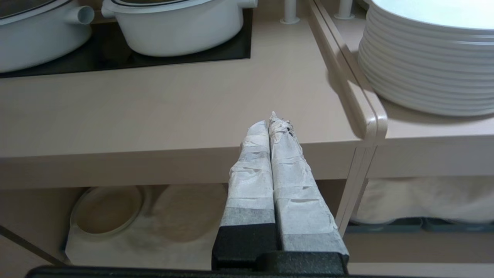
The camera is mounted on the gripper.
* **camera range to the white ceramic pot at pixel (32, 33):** 56.9 cm
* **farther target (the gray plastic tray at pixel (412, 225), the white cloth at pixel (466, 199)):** the gray plastic tray
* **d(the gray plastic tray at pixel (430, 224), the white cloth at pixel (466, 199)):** 13.5 cm
